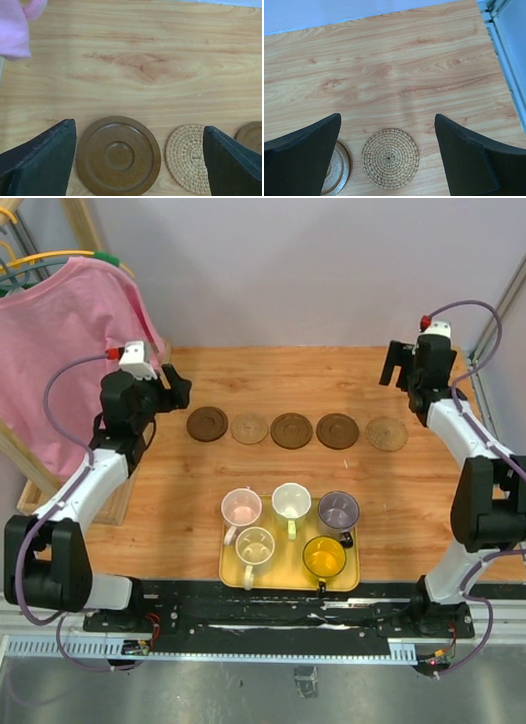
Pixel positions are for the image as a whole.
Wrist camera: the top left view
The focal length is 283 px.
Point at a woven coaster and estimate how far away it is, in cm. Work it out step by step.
Location: (187, 158)
Opposite edges: (183, 125), (189, 191)
Size in the image = √((189 − 183)² + (191 − 125)²) = 66 px
Actual size ≈ 9.0 cm
Depth = focal length × actual size / size in the image = 283 × 9.0 / 66 = 38.6 cm
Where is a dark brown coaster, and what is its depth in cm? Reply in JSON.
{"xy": [119, 158], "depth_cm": 35.9}
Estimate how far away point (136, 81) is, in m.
0.429
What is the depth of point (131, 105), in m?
0.408
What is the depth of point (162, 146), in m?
0.391
